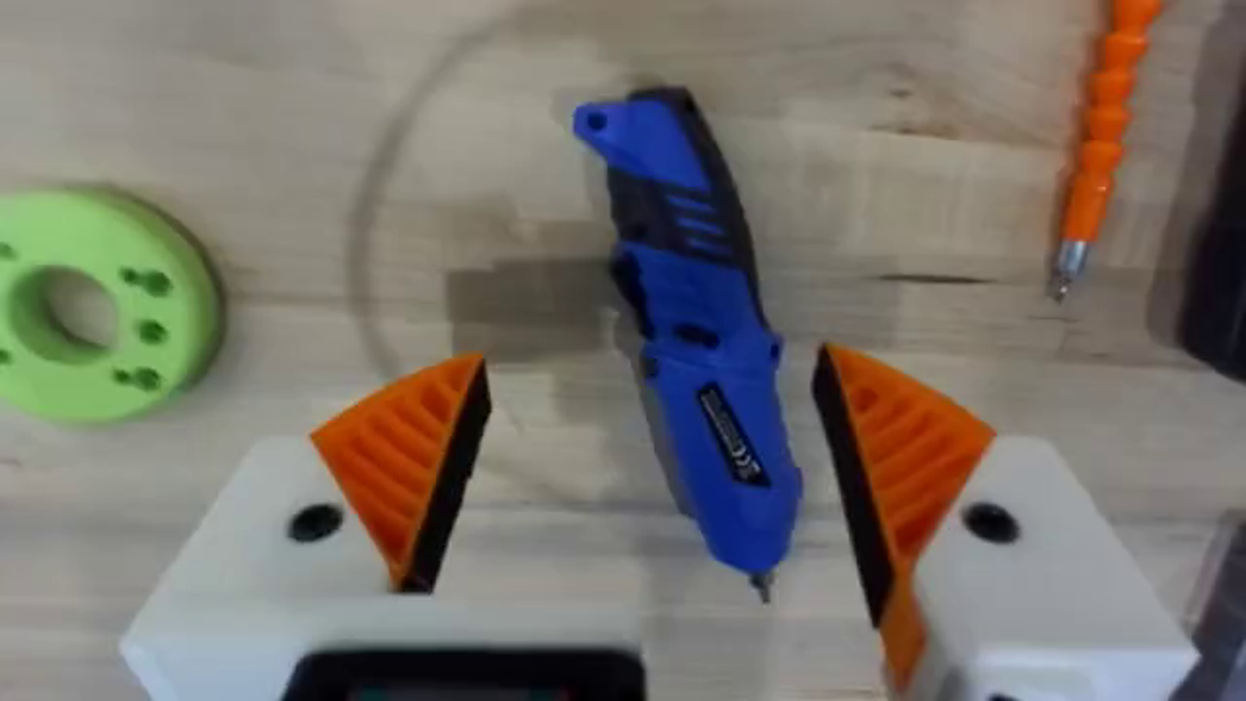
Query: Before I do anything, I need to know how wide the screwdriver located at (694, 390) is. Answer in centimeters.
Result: 5.2 centimeters or so.
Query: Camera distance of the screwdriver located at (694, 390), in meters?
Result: Depth: 0.270 meters.
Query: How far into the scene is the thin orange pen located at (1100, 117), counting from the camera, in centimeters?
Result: Approximately 28.6 centimeters.
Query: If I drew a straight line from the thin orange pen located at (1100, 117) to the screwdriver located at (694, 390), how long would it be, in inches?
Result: Around 7.8 inches.
